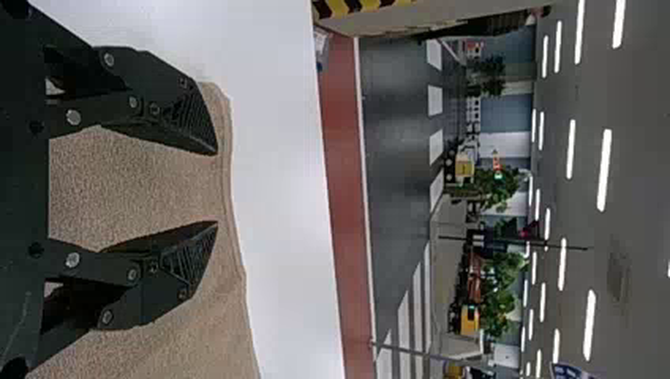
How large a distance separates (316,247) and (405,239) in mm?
4426

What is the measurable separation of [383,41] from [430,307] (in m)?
5.034

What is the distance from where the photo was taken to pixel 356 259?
3.045 m

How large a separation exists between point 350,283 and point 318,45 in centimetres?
191.5

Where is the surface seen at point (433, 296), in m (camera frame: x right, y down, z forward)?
(2.012, 2.209, 6.970)

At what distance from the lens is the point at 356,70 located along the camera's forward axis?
2.990m

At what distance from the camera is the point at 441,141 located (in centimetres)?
794.9

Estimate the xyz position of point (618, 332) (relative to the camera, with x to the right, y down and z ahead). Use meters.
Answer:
(3.861, 1.970, 4.616)

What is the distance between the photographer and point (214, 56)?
32.0 centimetres

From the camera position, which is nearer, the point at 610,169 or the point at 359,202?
the point at 359,202

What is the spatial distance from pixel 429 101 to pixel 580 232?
3.895m

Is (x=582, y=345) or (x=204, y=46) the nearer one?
(x=204, y=46)

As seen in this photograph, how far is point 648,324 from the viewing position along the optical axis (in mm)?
3789

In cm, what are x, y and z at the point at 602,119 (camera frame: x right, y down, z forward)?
(429.8, -110.7, 543.9)

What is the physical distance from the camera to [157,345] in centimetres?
25.5

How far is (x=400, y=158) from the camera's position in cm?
448.7

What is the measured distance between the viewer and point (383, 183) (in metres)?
3.768

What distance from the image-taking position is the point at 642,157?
158.77 inches

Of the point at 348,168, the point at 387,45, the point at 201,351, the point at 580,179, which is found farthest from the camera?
the point at 580,179

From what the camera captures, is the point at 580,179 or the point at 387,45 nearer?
the point at 387,45

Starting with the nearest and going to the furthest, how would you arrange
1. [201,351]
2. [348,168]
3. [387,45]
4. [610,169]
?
[201,351] → [348,168] → [387,45] → [610,169]

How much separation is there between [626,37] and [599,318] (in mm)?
4192

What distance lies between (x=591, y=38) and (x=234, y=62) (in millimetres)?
7864
